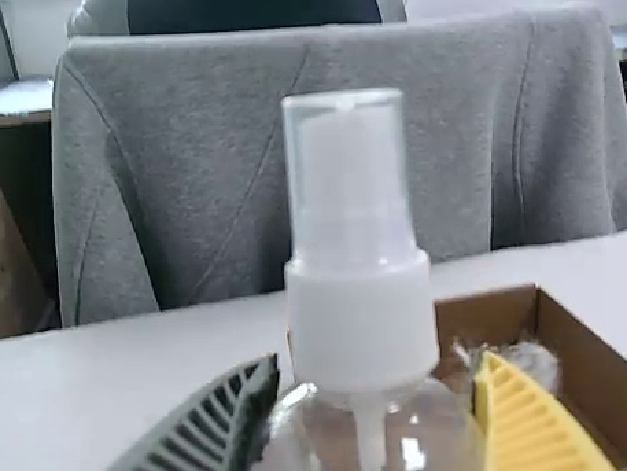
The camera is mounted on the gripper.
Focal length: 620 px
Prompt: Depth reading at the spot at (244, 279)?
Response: 54.1 centimetres

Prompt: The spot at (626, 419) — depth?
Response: 33.0 centimetres

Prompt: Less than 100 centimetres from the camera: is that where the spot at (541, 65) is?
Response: Yes

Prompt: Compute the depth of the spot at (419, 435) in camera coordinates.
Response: 10.1 centimetres

